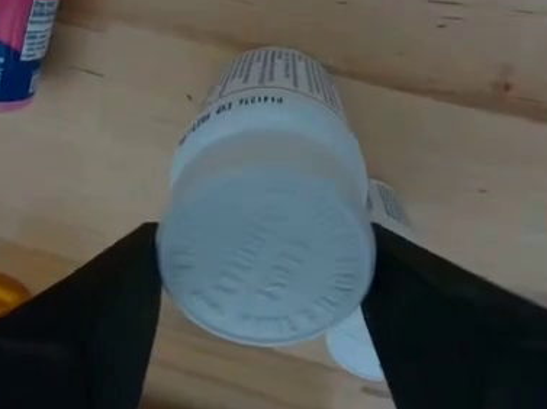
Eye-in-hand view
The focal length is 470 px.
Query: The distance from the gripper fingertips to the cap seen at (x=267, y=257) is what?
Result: ~0.020 m
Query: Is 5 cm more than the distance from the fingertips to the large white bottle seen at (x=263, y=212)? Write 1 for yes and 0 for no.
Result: 1
